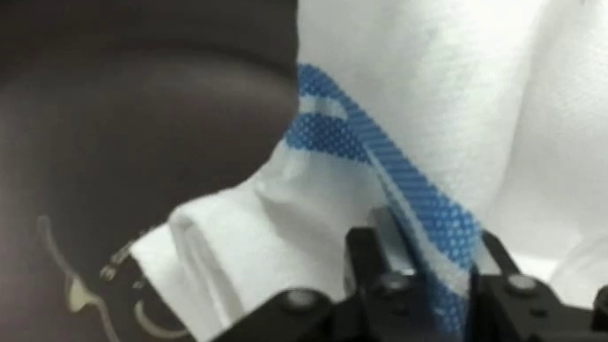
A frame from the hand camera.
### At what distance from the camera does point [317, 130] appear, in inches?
around 6.8 inches

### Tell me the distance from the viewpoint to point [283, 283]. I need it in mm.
around 181 millimetres

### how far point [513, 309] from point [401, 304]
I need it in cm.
around 2.1 centimetres

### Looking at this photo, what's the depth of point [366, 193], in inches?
around 6.7 inches

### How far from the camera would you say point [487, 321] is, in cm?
around 13.1 centimetres

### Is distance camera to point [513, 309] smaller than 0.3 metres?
yep

